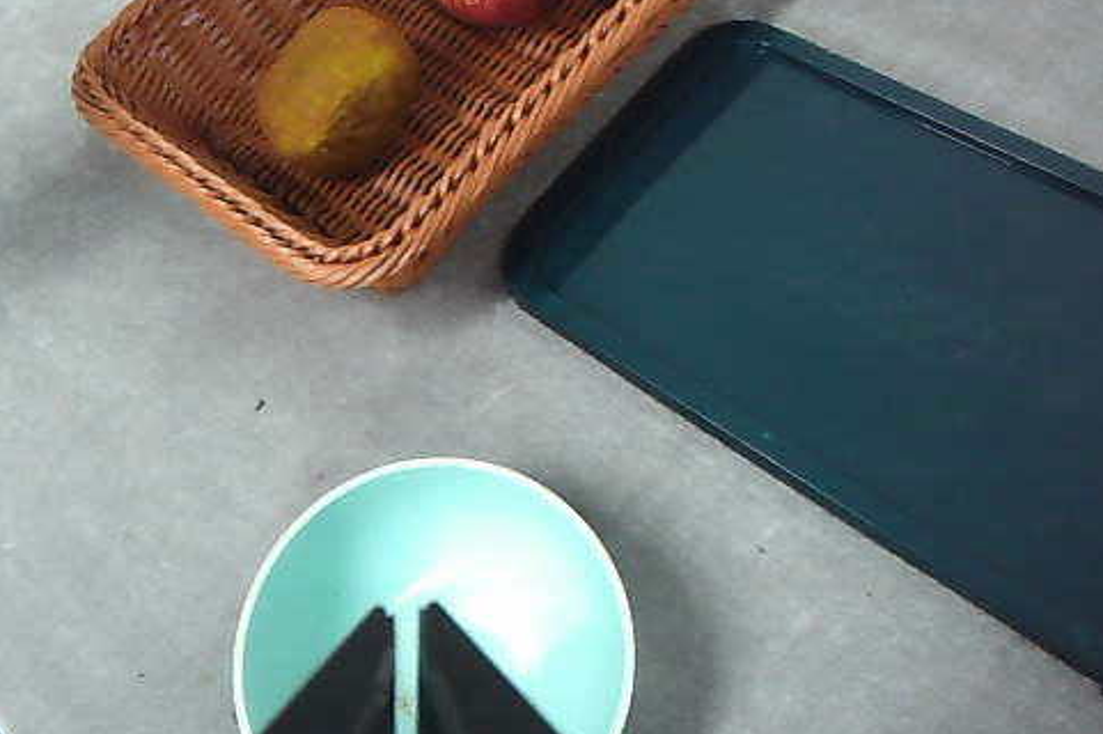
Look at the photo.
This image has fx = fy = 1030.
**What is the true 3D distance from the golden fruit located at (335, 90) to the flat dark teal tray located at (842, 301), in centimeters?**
20.8 centimeters.

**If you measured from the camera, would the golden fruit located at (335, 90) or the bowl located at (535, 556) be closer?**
The bowl.

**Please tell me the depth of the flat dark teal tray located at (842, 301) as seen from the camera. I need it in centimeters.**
37.8 centimeters.

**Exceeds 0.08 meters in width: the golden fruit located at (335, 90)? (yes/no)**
No.

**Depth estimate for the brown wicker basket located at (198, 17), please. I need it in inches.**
18.4 inches.

